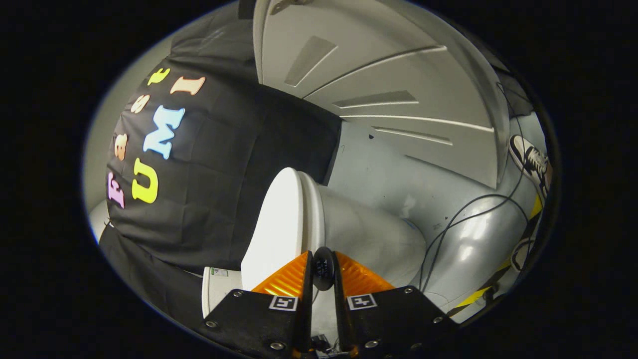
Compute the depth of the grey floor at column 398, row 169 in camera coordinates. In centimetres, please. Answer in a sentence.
The grey floor at column 398, row 169 sits 62.1 centimeters from the camera.
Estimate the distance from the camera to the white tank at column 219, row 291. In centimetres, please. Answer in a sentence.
As far as I can tell, the white tank at column 219, row 291 is 30.4 centimeters from the camera.
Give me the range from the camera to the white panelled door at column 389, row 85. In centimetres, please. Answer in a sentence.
The estimated depth of the white panelled door at column 389, row 85 from the camera is 14.7 centimeters.
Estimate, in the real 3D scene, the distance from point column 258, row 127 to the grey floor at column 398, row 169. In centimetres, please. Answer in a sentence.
Point column 258, row 127 and the grey floor at column 398, row 169 are 82.7 centimeters apart.
